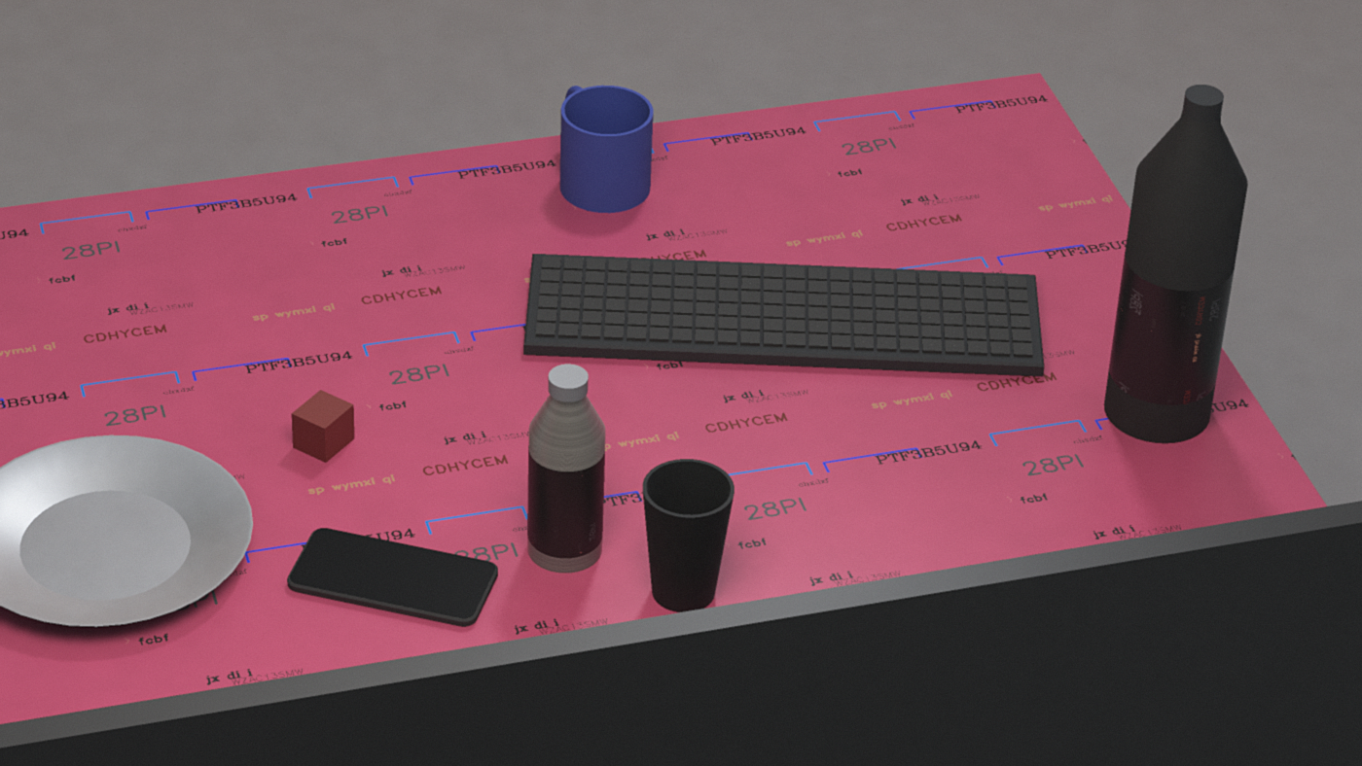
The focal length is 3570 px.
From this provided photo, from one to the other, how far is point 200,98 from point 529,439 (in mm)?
2336

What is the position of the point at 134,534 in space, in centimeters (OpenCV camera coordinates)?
(-42.4, 11.8, 277.5)

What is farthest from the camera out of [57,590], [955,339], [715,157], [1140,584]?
[715,157]

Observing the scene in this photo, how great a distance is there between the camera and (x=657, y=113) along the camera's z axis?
495.0 cm

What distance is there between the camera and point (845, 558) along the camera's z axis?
2.789 m

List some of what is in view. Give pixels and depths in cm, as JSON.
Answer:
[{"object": "plate", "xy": [116, 530], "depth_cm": 277.8}, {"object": "keyboard", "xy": [783, 315], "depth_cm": 301.4}]

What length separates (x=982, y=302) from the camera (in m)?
3.033

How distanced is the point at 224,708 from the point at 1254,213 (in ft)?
9.591

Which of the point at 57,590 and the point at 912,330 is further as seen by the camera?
the point at 912,330

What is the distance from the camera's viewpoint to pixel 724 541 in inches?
106.58

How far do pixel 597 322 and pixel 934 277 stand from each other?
29.7 cm

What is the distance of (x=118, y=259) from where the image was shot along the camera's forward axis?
120.75 inches

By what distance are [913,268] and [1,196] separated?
1980 mm

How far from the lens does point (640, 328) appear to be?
298.8 cm

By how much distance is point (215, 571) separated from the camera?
107.29 inches

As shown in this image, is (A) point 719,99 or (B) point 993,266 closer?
(B) point 993,266

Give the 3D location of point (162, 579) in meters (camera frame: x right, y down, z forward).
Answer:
(-0.397, 0.151, 2.734)

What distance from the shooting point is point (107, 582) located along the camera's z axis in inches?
107.44
